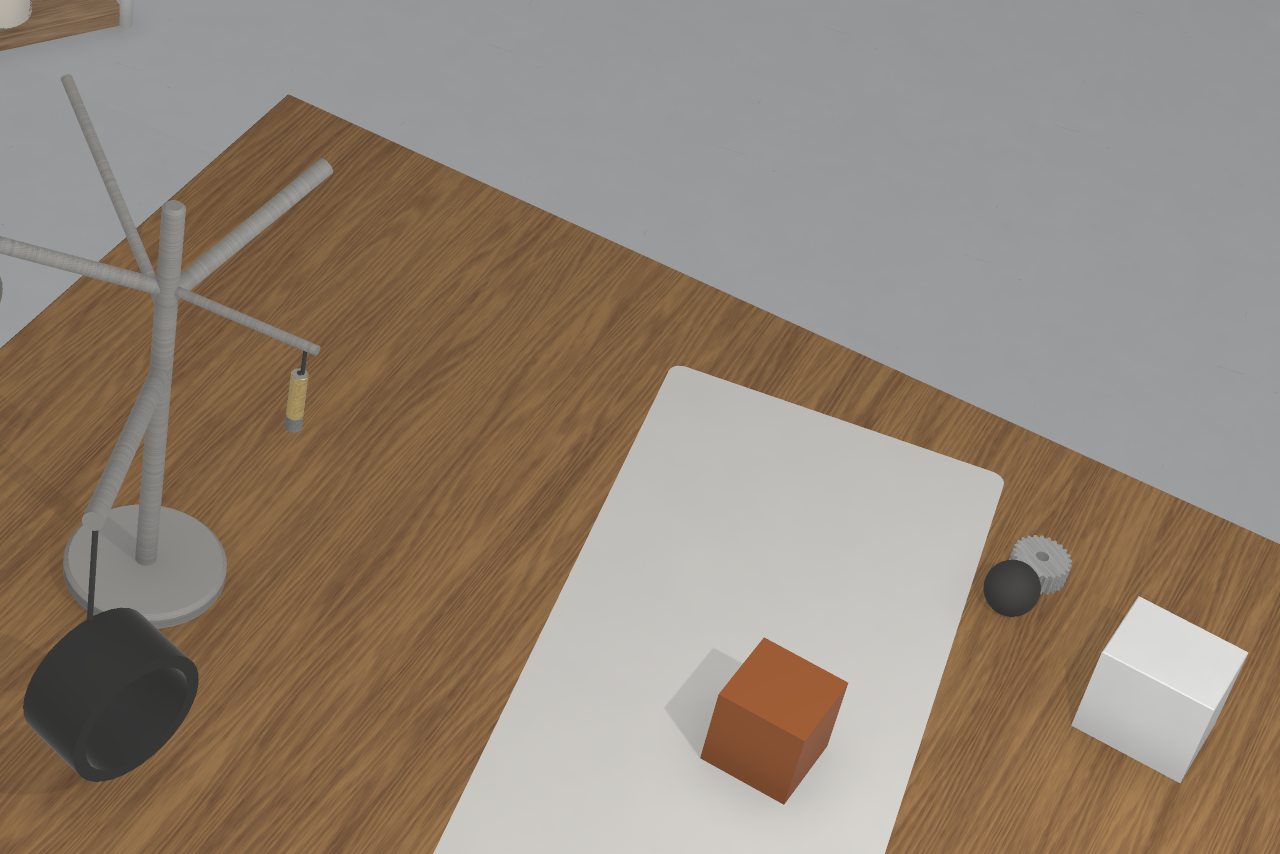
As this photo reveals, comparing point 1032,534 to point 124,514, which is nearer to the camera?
point 124,514

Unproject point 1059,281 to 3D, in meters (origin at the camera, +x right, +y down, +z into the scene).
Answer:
(0.530, -0.184, 3.553)

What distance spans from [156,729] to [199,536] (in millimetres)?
199

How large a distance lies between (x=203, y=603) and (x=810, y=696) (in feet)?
1.307

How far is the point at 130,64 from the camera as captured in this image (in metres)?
3.547

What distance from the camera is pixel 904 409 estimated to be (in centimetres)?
211.1

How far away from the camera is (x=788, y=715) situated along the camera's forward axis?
1776 millimetres

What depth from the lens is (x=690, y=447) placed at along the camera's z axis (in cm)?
203.8

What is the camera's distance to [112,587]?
182.2 cm

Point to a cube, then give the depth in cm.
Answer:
[773, 720], 177.1 cm

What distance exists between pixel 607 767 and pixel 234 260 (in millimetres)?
536

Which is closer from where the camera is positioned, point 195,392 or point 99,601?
point 99,601

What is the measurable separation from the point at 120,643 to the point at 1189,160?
2.445 metres

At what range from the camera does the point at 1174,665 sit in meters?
1.852

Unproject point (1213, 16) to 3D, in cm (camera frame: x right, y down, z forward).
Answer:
(83.2, -59.6, 408.1)

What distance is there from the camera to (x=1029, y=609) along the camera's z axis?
1951 mm

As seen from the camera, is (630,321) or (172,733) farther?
(630,321)

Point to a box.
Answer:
(1159,688)

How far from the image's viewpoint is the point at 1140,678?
72.67 inches
